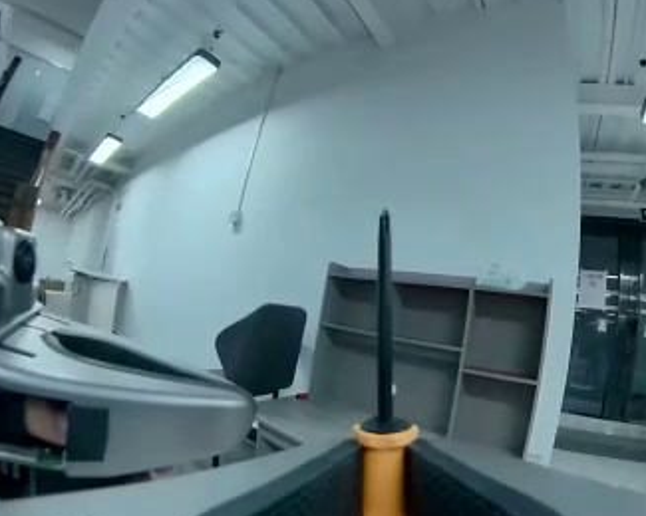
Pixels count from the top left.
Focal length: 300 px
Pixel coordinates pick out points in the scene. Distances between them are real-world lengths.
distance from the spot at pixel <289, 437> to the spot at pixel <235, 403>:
0.88 m
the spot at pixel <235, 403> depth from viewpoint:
0.12 m
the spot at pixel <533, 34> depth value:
1.07 m
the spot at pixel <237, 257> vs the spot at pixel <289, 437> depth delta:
1.19 m
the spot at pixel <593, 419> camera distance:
2.08 m
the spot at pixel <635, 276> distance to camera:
2.21 m
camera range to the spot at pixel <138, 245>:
3.54 m
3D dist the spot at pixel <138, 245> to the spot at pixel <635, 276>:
5.80 m
